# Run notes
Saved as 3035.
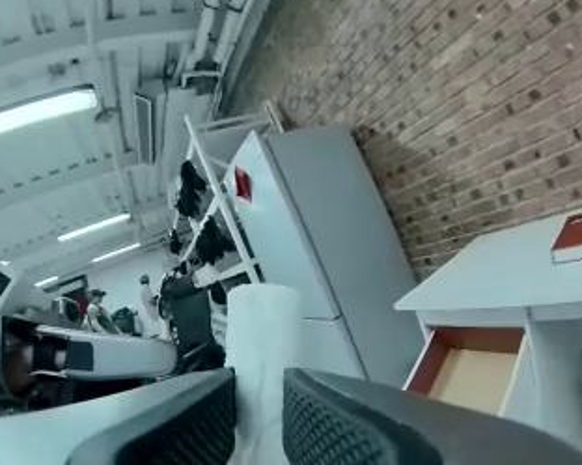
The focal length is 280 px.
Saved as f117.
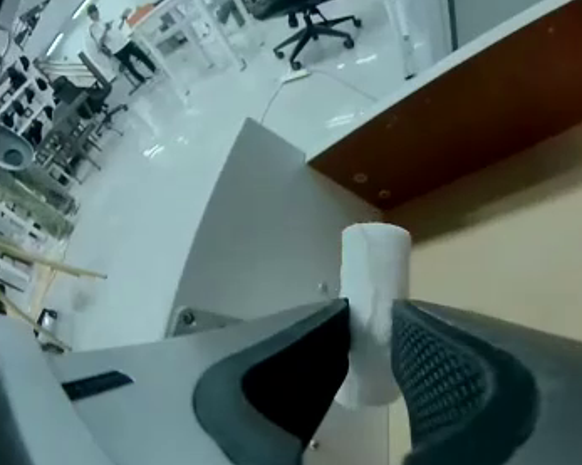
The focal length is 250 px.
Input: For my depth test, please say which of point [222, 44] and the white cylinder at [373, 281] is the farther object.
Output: point [222, 44]
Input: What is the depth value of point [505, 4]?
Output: 0.25 m
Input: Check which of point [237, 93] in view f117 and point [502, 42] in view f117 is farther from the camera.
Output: point [237, 93] in view f117
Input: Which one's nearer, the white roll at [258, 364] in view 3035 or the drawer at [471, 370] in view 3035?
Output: the white roll
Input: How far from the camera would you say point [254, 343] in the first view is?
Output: 0.11 m
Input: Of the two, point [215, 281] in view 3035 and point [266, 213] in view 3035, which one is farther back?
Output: point [215, 281] in view 3035
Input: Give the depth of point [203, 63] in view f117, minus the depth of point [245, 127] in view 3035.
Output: 0.59 m
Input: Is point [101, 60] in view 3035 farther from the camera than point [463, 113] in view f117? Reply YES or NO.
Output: YES
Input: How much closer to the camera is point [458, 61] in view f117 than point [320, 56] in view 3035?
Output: 1.49 m
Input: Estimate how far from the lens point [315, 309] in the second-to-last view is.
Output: 1.27 m
